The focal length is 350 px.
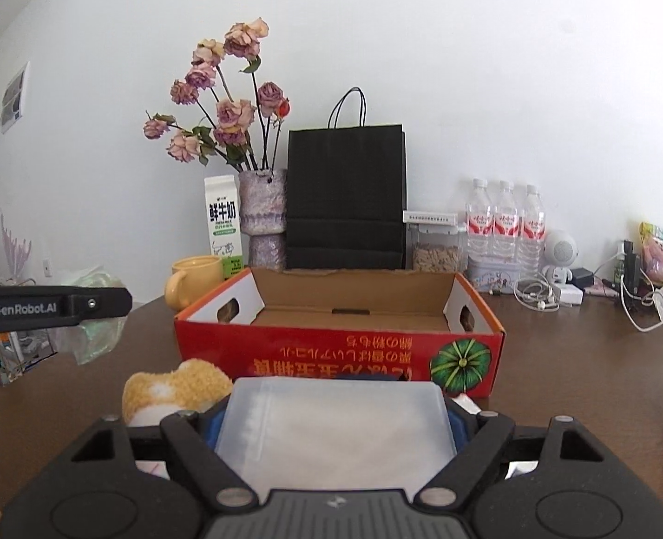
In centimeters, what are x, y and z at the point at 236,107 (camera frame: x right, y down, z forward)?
(-18.9, -33.0, 62.4)

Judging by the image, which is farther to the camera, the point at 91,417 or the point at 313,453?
the point at 91,417

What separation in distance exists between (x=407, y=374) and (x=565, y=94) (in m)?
0.775

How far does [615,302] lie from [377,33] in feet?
2.738

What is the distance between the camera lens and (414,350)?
0.298m

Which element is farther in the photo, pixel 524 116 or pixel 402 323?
pixel 524 116

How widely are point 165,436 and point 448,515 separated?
69mm

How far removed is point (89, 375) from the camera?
347 mm

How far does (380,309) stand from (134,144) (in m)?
0.978

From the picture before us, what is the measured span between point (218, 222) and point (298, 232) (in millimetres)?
180

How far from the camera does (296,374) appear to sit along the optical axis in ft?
1.060

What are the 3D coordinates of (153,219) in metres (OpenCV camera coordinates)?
(-0.571, -0.174, 1.003)

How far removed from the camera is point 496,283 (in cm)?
63.1

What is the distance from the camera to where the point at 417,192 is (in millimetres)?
770

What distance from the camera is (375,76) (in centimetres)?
73.2

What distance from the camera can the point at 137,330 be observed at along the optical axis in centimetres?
48.5

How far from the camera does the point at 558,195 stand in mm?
671

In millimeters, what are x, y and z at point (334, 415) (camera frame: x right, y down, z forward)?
(1, 51, 114)

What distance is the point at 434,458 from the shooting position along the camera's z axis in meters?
0.096

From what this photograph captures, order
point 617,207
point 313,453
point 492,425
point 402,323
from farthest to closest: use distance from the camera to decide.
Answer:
point 617,207, point 402,323, point 313,453, point 492,425

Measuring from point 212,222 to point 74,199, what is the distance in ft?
2.943

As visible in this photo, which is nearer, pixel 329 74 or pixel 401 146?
pixel 401 146

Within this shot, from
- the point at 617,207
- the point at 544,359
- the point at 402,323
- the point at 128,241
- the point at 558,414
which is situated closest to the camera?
the point at 558,414
